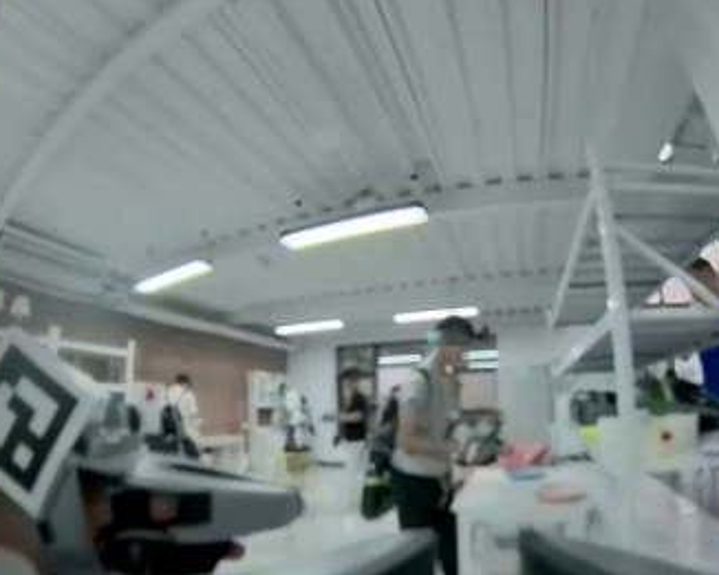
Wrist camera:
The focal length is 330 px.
- Which one is less deep in the scene, pixel x=440, y=364 or pixel x=336, y=269?
- pixel x=440, y=364
- Which one is less deep in the scene, pixel x=669, y=549 or pixel x=481, y=278?
- pixel x=669, y=549
- Which one is less deep in the scene, pixel x=435, y=164 or pixel x=530, y=373?
- pixel x=435, y=164
- How far into the scene is pixel x=653, y=327, counting from the camera? Use centimeters. No need to be exact.
- approximately 74 centimetres
- Report the point-to-point distance between pixel x=653, y=327 and pixel x=530, y=373. Use centimeters. No need to be exact.
- approximately 449 centimetres
- How far is pixel x=440, y=364 to pixel x=669, y=549? Use centimeters. No need to be exact.
- approximately 122 centimetres
